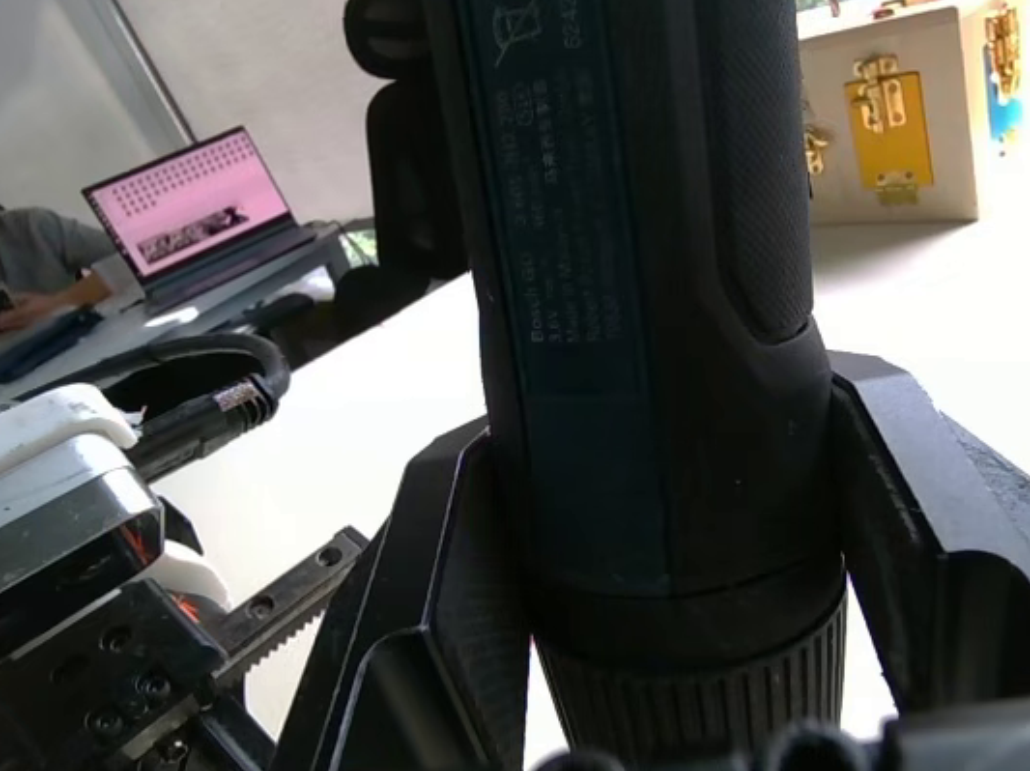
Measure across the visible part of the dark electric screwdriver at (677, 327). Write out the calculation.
Actual size ≈ 3.1 cm
Edges: (484, 346), (811, 315)
Apparent size = √((811 - 484)² + (346 - 315)²) = 328 px
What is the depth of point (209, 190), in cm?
150.3
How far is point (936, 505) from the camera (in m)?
0.062
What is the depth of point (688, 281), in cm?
6.5
